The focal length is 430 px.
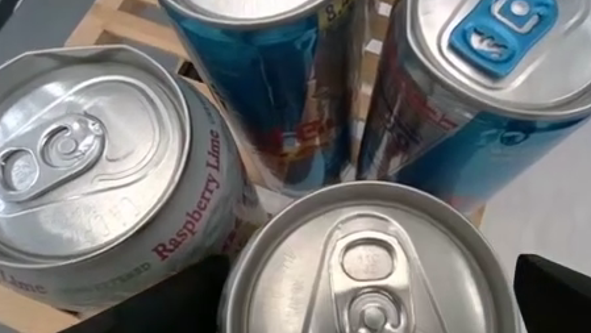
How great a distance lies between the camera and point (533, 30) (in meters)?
0.081

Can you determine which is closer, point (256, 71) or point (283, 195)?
point (256, 71)

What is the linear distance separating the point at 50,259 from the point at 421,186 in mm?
92

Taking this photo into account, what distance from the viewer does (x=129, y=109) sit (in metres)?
0.104

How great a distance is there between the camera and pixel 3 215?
0.098 m

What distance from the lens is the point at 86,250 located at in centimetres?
9.2

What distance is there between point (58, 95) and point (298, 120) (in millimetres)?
61

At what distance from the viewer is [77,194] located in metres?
0.097

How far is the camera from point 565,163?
0.384 meters

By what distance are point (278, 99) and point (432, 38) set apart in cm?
4.4

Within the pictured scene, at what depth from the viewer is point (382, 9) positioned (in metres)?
0.251

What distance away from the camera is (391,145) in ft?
0.376

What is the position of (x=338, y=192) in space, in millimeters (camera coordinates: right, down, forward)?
(10, 6, 94)

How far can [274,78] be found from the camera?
104 mm

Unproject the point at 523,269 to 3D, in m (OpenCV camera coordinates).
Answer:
(0.054, 0.024, 0.096)

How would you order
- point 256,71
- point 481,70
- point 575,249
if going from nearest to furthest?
point 481,70
point 256,71
point 575,249

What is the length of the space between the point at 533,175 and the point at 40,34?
1.549 m

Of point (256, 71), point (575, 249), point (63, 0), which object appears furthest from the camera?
point (63, 0)

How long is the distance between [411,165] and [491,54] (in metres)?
0.038

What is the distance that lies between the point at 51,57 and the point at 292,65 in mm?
62

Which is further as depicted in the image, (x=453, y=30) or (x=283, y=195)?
(x=283, y=195)

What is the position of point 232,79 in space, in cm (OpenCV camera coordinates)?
(-1.5, -2.1, 10.8)

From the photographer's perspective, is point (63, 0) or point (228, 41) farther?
point (63, 0)
